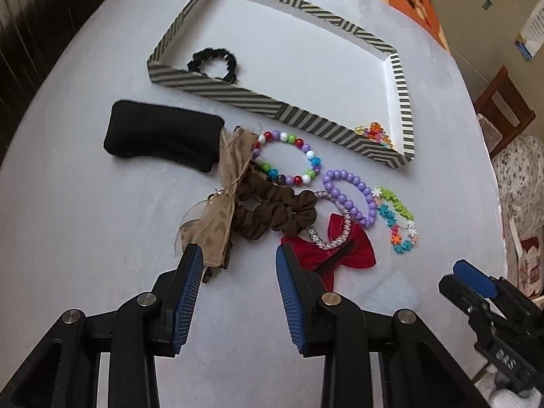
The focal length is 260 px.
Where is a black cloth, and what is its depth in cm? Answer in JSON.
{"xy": [141, 129], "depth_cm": 21.1}
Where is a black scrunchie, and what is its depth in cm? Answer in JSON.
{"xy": [199, 57], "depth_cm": 27.1}
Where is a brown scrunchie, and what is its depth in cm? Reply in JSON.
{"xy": [282, 210], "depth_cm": 21.6}
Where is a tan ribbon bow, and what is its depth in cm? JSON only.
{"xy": [211, 231], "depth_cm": 19.4}
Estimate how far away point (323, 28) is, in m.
0.359
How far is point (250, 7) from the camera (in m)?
0.339
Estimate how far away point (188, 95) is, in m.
0.266
